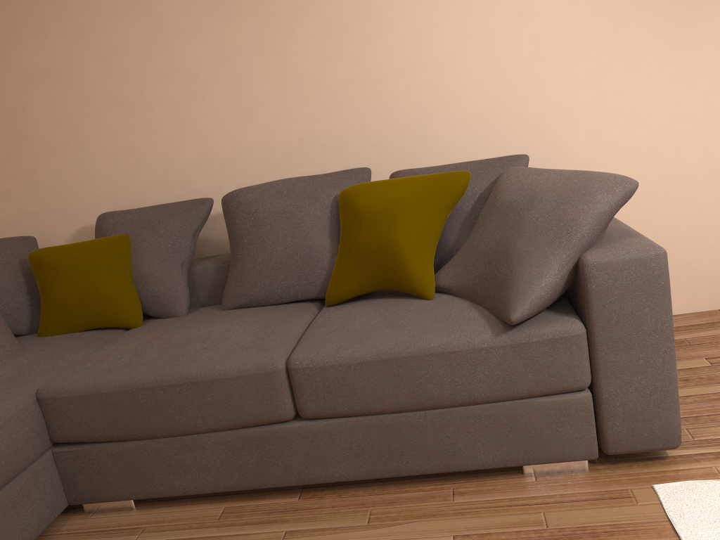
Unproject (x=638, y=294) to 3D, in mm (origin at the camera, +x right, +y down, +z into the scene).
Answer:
(878, 79, 1963)

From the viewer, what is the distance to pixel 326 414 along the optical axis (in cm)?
221

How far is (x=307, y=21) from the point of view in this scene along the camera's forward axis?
10.8 feet

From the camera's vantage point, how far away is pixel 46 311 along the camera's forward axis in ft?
10.1

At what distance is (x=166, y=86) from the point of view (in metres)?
3.47

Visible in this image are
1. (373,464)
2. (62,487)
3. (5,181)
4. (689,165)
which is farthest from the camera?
(5,181)

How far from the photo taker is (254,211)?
2948mm

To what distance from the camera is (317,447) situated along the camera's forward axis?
2248 millimetres

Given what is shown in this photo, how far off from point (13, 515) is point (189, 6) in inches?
101

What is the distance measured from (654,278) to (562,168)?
1465mm

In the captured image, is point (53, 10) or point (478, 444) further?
point (53, 10)

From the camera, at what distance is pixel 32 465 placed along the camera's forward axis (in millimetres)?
2314

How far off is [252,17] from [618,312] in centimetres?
243

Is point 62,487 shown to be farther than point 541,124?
No

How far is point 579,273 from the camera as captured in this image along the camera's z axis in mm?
2049

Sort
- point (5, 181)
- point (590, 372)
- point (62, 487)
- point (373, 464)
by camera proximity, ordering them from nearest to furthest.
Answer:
point (590, 372) < point (373, 464) < point (62, 487) < point (5, 181)

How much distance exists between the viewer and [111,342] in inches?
112

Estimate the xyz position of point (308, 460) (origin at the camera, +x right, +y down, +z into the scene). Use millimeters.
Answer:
(-188, 691, 2265)

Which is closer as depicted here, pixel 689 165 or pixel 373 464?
pixel 373 464

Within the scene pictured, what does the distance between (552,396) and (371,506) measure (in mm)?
733

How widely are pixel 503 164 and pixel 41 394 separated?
6.76ft

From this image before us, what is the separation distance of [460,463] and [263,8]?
250 centimetres

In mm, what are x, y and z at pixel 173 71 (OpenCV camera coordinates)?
(-1033, -1099, 3451)
